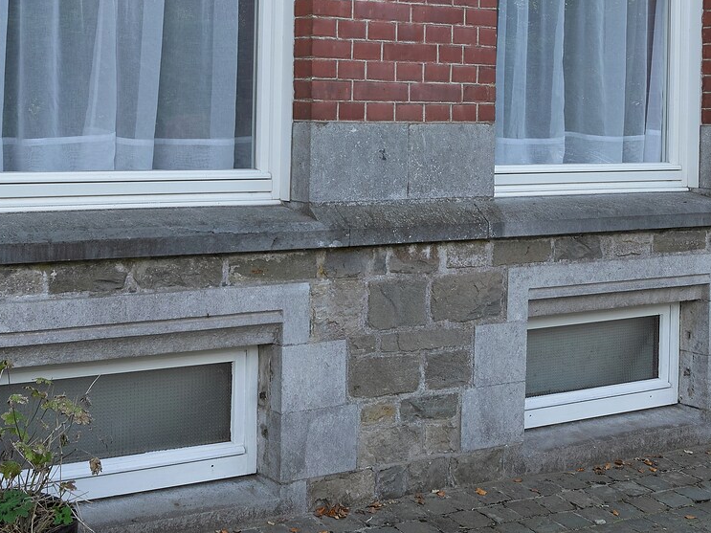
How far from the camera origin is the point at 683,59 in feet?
21.5

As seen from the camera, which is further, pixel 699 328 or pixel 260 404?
pixel 699 328

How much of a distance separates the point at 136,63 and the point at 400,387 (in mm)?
1721

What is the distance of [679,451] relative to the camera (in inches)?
249

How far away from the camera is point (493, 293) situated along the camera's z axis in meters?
5.56

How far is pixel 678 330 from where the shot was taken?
6535mm

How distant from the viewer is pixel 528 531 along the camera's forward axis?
515 cm

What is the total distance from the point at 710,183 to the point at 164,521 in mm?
3405

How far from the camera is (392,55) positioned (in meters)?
5.21

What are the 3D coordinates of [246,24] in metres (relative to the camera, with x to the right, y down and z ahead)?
(-0.45, -1.01, 5.14)

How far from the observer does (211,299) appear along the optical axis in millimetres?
4762

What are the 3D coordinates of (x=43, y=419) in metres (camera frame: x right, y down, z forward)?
(-1.15, 0.56, 4.68)

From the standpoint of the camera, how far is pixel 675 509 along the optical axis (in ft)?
18.2

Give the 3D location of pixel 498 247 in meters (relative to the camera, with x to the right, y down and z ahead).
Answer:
(0.62, -0.09, 5.56)

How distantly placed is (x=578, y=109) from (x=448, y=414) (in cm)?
177

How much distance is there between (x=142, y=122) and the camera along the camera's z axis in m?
4.90

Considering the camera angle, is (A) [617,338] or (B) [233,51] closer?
(B) [233,51]

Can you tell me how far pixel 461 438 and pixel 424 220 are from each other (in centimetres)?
97

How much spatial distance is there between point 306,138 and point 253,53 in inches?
17.7

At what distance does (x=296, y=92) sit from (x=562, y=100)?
168 cm

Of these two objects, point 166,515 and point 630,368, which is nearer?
point 166,515
